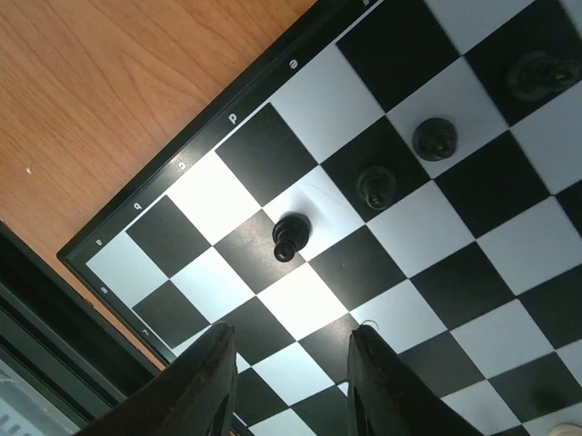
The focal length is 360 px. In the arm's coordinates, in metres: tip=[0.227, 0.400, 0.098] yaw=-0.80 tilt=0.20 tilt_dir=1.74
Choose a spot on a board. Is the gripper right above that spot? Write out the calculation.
Board: at (464, 272)
Spot straight below the gripper: (321, 247)
Offset right in the picture ≈ 0.060 m
Offset up in the picture ≈ -0.008 m
Picture right, in the arm's axes = (cos(yaw), sin(yaw)) = (cos(-0.80), sin(-0.80)) = (0.697, -0.717)
Picture up, in the arm's axes = (-sin(yaw), cos(yaw)) = (0.717, 0.697)
Move = offset right × picture right + offset up × picture up = 0.060 × (0.697, -0.717) + (-0.008) × (0.717, 0.697) = (0.036, -0.049) m
Target = tip + move = (0.227, 0.400) + (0.036, -0.049) = (0.263, 0.351) m
Distance to move = √(0.036² + (-0.049)²) = 0.061 m
Lined up (within 0.02 m)? 0.061 ≥ 0.02, so no
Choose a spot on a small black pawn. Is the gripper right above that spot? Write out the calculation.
Small black pawn: at (292, 231)
Spot straight below the gripper: (321, 247)
Offset right in the picture ≈ -0.012 m
Offset up in the picture ≈ 0.010 m
Picture right, in the arm's axes = (cos(yaw), sin(yaw)) = (cos(-0.80), sin(-0.80)) = (0.697, -0.717)
Picture up, in the arm's axes = (-sin(yaw), cos(yaw)) = (0.717, 0.697)
Move = offset right × picture right + offset up × picture up = -0.012 × (0.697, -0.717) + 0.010 × (0.717, 0.697) = (-0.001, 0.016) m
Target = tip + move = (0.227, 0.400) + (-0.001, 0.016) = (0.226, 0.416) m
Distance to move = √((-0.001)² + 0.016²) = 0.016 m
Lined up (within 0.02 m)? 0.016 < 0.02, so yes
